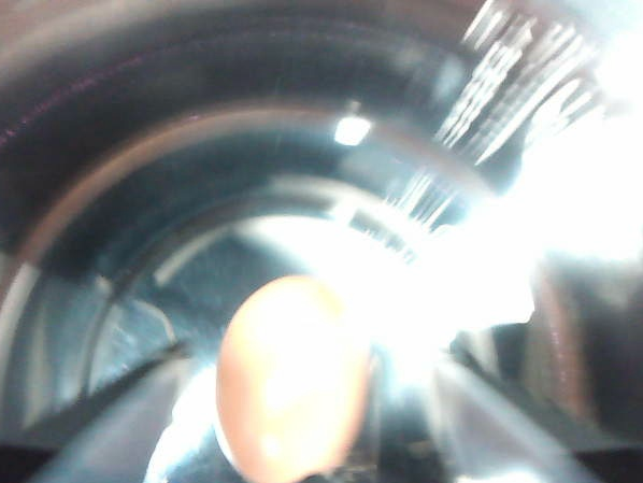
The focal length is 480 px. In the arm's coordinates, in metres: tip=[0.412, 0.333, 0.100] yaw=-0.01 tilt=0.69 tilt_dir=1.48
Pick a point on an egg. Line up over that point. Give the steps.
Egg: pixel (293, 393)
Going straight down, the gripper lands at: (303, 358)
Error right in the picture ≈ -0.003 m
Error up in the picture ≈ -0.011 m
Picture right, in the arm's axes = (cos(yaw), sin(yaw)) = (cos(-0.01), sin(-0.01)) = (1.000, -0.010)
Picture up, in the arm's axes = (-sin(yaw), cos(yaw)) = (0.010, 1.000)
Move = error right × picture right + error up × picture up = -0.003 × (1.000, -0.010) + (-0.011) × (0.010, 1.000) = (-0.003, -0.011) m
Target = tip + move = (0.412, 0.333) + (-0.003, -0.011) = (0.409, 0.322) m
Distance to move = √((-0.003)² + (-0.011)²) = 0.011 m
Already lined up (within 0.02 m)? 0.011 < 0.02, so yes
